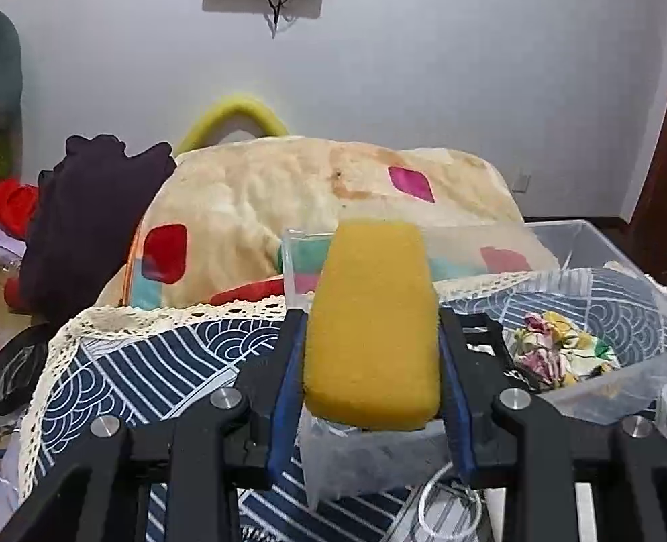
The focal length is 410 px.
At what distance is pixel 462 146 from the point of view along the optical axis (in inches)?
63.33

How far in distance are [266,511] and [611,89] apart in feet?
7.138

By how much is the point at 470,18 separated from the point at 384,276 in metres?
1.581

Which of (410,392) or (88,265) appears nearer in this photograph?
(410,392)

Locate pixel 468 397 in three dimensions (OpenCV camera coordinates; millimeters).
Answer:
(27, 27, 79)

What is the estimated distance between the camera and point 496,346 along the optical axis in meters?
0.255

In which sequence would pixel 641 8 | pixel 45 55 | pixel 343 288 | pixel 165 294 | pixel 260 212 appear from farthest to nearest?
1. pixel 641 8
2. pixel 45 55
3. pixel 260 212
4. pixel 165 294
5. pixel 343 288

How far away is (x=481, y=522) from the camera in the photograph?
0.184 metres

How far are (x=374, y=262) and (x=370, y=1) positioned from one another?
143.2 centimetres

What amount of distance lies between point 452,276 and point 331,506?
205 millimetres

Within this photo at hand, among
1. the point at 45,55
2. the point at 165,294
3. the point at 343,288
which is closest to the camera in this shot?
the point at 343,288

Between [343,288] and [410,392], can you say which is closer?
[410,392]

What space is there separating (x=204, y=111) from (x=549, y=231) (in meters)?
1.341

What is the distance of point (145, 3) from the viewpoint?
1.079 metres

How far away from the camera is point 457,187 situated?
78.6 centimetres

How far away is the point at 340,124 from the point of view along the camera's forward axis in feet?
4.835

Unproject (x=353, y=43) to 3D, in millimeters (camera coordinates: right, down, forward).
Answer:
(60, -797, 1295)

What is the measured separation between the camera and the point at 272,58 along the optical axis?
4.212 ft

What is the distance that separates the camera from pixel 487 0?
1.245 meters

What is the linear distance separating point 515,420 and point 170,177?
2.291 feet

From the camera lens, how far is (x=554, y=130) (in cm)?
163.0

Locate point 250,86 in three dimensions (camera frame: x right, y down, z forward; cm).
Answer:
(-30.4, -63.7, 133.1)

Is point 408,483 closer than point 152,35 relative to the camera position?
Yes
